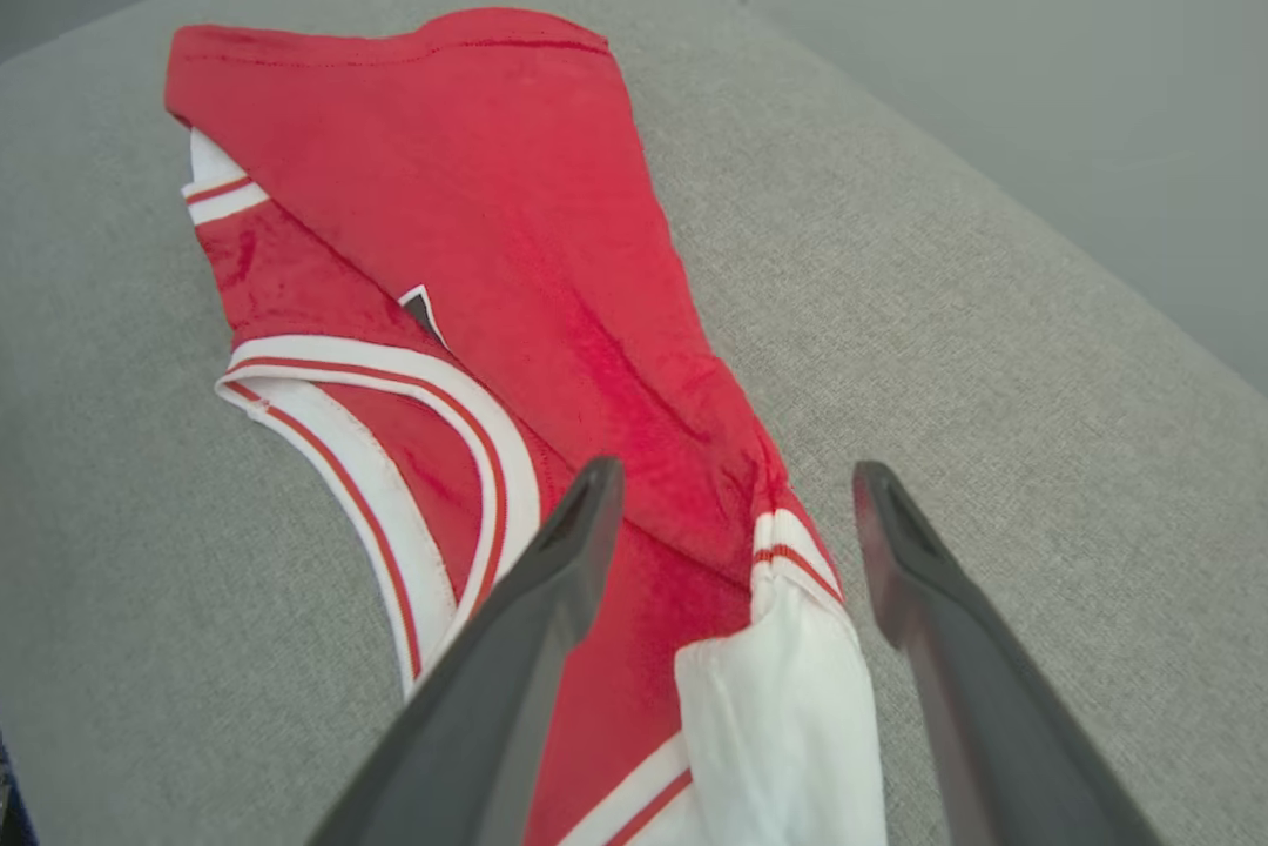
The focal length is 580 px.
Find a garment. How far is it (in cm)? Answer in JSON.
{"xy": [494, 213], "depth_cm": 23.3}
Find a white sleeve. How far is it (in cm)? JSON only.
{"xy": [776, 706], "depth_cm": 14.4}
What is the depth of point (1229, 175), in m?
0.383
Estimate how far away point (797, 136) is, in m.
0.306
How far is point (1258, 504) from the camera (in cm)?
23.6
